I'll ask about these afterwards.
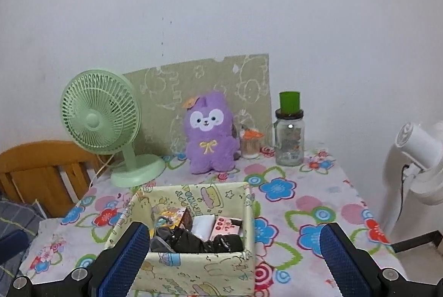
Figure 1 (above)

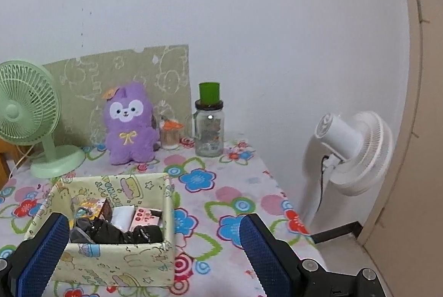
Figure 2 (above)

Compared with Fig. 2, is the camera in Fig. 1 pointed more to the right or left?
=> Left
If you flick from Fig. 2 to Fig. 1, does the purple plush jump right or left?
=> Right
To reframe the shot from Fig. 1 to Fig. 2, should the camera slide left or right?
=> Right
